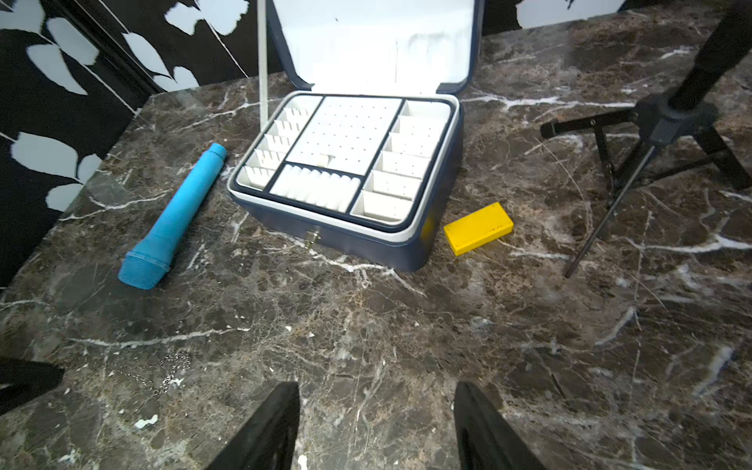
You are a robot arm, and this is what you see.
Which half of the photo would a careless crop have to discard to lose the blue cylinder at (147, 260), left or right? left
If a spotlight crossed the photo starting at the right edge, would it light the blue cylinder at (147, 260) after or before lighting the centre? after
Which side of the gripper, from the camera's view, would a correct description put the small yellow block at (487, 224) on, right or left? right
